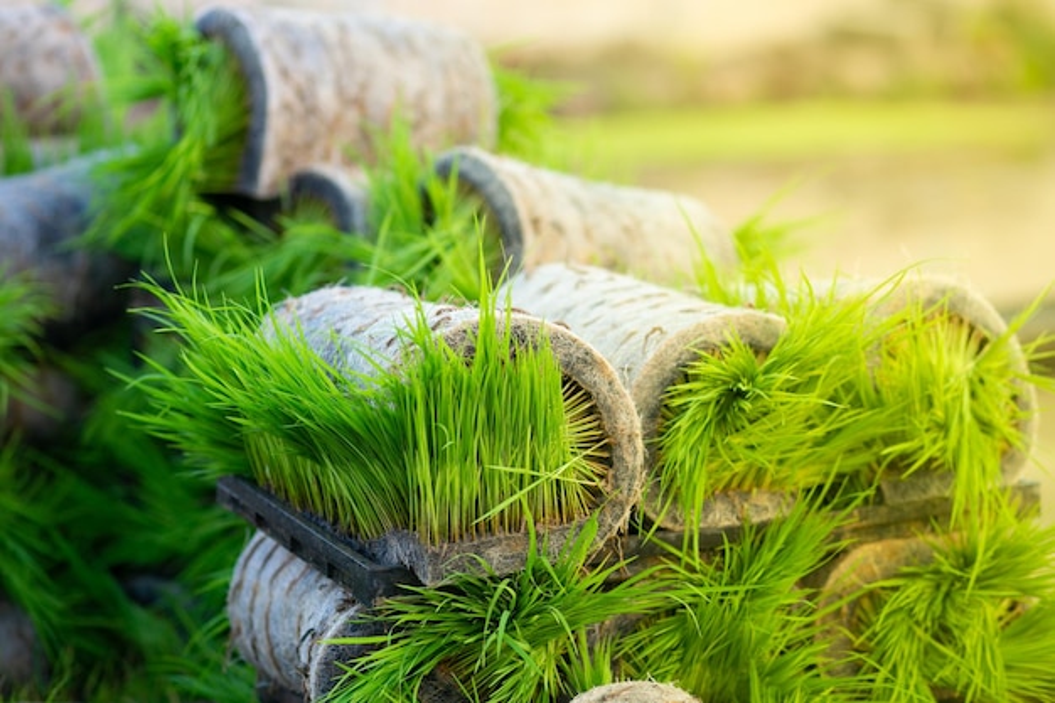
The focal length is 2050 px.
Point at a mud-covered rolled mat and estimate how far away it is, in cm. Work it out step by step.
Pixel: (381, 344)
Opposite edges: (310, 294), (624, 526)
Apparent size = sqrt((624 - 310)**2 + (526 - 294)**2) = 390 px
Physical size ~ 28.0 cm
Depth = focal length * physical size / apparent size = 2050 * 28.0 / 390 = 147.2 cm
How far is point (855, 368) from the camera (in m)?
1.609
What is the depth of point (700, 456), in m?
1.536
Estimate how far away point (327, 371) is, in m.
1.507
